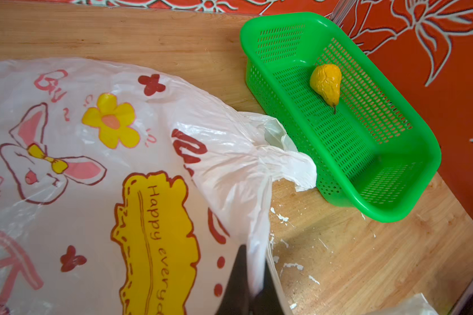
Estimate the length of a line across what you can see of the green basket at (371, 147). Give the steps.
True span ≈ 38.1 cm
Opposite edges: (252, 19), (414, 205)
Span in the image = sqrt((414 - 252)^2 + (205 - 19)^2) = 247 px
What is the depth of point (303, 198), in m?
0.327
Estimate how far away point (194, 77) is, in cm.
36.6
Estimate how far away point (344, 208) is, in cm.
34.3
